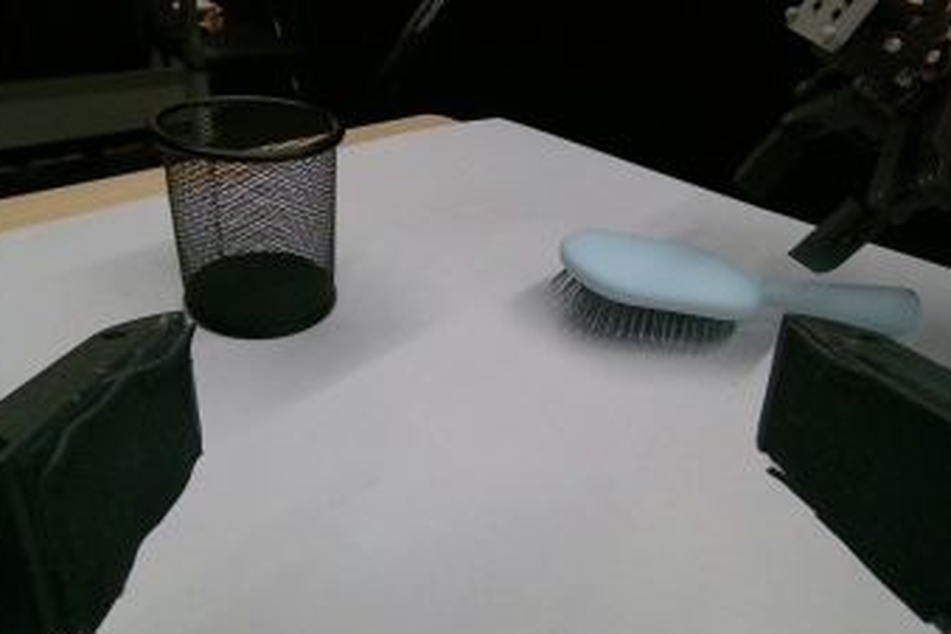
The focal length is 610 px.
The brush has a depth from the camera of 0.34 metres.
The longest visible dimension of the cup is 0.13 metres.
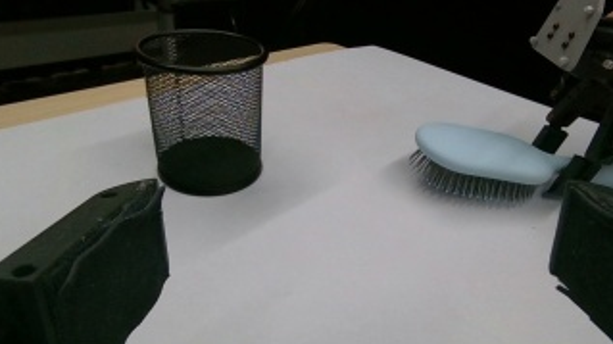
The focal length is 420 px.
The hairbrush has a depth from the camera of 0.33 metres.
